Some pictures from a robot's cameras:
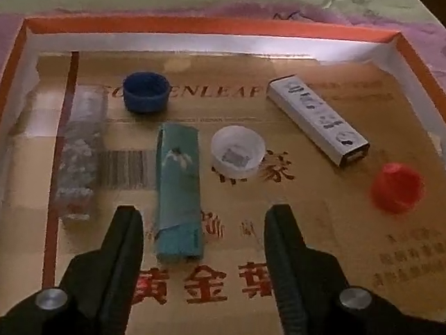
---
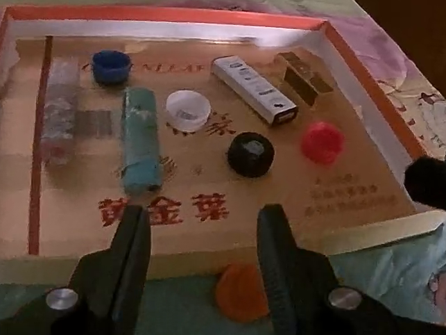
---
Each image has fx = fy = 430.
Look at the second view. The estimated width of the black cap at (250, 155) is 1.2 inches.
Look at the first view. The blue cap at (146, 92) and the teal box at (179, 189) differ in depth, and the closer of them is the teal box.
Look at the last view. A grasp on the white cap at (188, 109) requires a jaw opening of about 1.2 inches.
